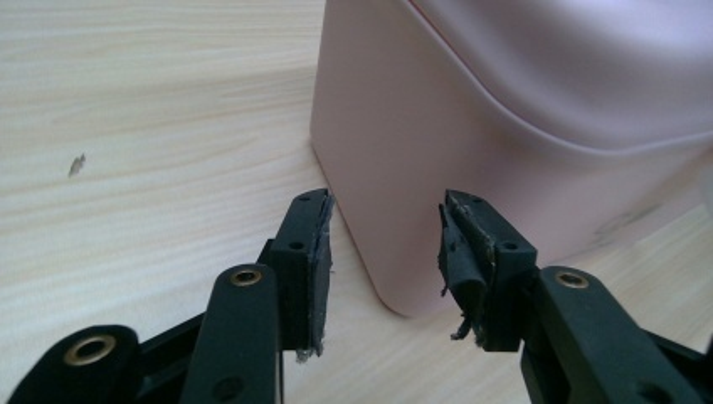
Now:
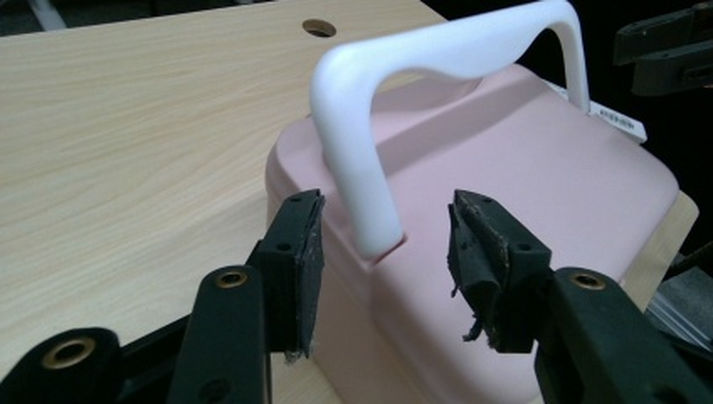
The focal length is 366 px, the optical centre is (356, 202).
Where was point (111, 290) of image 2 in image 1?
hidden
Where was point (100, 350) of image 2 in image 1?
on the gripper
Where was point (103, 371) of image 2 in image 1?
on the gripper
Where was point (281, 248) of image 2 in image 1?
on the gripper
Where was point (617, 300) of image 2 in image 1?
on the gripper
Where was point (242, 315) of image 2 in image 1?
on the gripper
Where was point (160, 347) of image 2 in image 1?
on the gripper
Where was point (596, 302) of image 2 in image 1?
on the gripper
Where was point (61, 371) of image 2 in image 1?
on the gripper
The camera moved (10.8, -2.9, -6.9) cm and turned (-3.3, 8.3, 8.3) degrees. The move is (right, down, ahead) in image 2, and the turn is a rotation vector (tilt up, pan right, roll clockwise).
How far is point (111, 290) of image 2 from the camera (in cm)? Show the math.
Match in image 1: hidden, so can't triangulate
Depth by eye ≈ 25.0 cm
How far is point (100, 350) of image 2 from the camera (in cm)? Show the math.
Match in image 1: it moves with the camera, so can't triangulate
Depth by eye ≈ 5.6 cm
